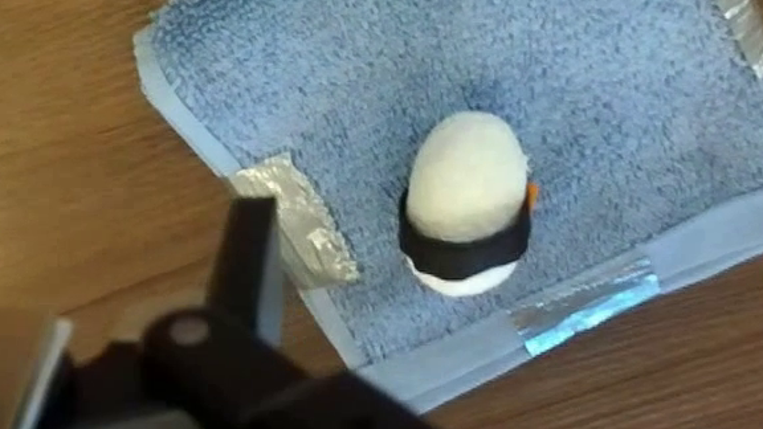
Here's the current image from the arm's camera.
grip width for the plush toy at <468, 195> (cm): 3.8
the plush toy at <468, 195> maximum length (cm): 5.6
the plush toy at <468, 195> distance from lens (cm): 28.2
